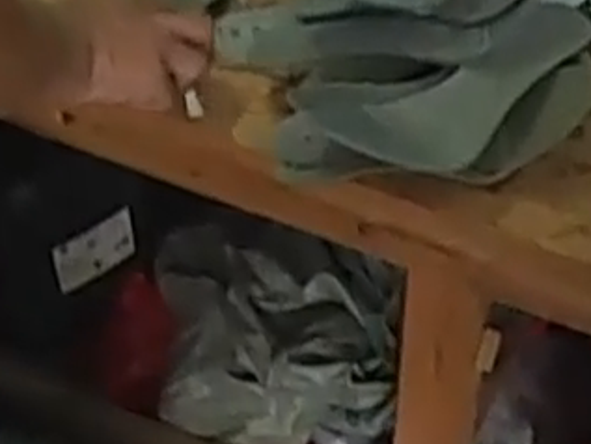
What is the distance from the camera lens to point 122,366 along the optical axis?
1.588 meters

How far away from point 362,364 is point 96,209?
1.277 ft

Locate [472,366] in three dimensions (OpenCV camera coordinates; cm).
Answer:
(15.3, 12.5, 104.9)

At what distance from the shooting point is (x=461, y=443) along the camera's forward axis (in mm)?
1131

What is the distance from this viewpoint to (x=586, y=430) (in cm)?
141.0

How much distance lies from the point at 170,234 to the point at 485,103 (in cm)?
75.9

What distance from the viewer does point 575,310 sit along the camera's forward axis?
894 mm

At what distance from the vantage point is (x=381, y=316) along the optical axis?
1.427 m

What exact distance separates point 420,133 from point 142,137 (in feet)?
0.745

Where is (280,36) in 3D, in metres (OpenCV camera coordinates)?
(-0.011, -0.142, 0.956)

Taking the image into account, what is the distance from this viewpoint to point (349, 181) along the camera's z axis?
0.893 metres

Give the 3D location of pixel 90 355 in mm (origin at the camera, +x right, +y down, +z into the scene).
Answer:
(-261, 171, 1575)

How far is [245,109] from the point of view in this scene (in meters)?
0.970

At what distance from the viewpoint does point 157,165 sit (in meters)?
0.998

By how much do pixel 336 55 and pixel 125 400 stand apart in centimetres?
81.5

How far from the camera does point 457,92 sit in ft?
2.898

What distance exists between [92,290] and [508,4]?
2.763 ft

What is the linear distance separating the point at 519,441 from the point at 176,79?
68.9 centimetres
